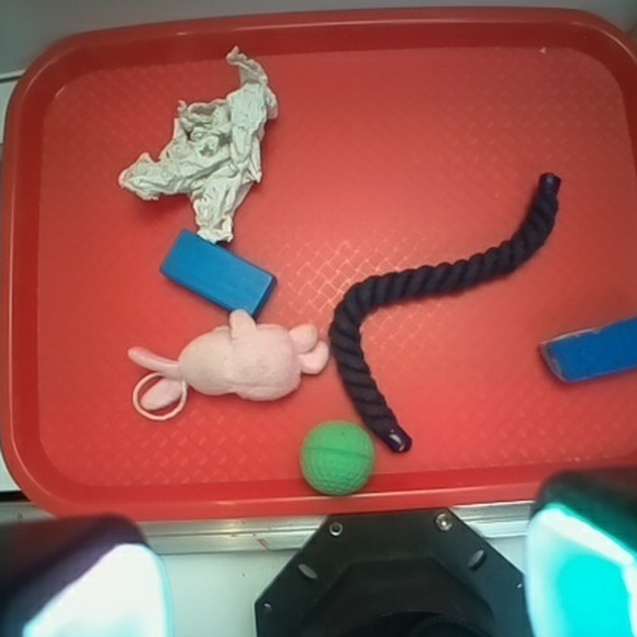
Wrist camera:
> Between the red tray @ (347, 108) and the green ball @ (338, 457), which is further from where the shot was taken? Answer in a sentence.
From the camera's viewpoint, the farther of the green ball @ (338, 457) and the red tray @ (347, 108) is the red tray.
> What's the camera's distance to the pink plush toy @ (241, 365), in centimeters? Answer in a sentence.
The pink plush toy @ (241, 365) has a depth from the camera of 25.3 centimeters.
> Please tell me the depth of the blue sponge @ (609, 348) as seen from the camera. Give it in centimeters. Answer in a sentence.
The range from the camera to the blue sponge @ (609, 348) is 26.8 centimeters.
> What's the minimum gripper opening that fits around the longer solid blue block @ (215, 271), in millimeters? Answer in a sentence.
The width across the longer solid blue block @ (215, 271) works out to 29 millimeters.
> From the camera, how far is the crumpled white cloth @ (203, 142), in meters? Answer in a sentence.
The crumpled white cloth @ (203, 142) has a depth from the camera of 0.272 meters.
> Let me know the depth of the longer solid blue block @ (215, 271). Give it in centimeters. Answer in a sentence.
The depth of the longer solid blue block @ (215, 271) is 27.3 centimeters.
